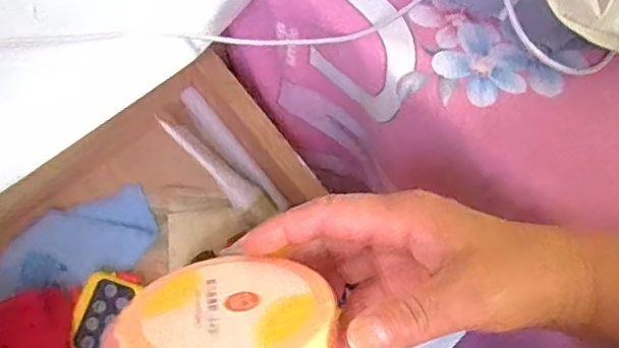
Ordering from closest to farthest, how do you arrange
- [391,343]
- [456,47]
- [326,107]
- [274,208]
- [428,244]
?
[391,343] → [428,244] → [456,47] → [326,107] → [274,208]

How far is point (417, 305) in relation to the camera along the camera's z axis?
215 mm

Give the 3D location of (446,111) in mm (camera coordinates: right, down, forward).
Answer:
(77, -35, 331)

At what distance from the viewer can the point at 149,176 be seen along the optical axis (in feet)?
1.63

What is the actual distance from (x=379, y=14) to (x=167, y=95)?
210 millimetres

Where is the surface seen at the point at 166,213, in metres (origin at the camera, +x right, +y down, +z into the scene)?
(-0.119, 0.033, 0.493)

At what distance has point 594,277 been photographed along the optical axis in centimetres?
23.7

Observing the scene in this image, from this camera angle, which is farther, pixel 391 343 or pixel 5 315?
pixel 5 315

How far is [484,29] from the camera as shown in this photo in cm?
35.0

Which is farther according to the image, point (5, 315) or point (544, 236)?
point (5, 315)

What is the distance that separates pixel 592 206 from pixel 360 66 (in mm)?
152

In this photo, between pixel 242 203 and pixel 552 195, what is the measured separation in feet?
0.79

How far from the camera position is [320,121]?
0.43 meters

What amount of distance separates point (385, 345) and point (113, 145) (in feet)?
1.13

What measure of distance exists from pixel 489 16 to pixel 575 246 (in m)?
0.17

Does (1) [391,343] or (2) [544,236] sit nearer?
(1) [391,343]

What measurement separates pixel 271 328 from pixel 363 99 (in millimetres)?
200

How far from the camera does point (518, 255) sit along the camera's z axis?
0.23m

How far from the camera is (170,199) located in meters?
0.49

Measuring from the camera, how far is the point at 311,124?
16.91 inches

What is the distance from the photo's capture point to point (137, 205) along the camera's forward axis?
1.614 feet

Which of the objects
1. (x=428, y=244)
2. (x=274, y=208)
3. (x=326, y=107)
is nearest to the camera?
(x=428, y=244)

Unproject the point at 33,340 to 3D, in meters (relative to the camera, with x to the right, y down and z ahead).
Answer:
(-0.210, 0.127, 0.449)
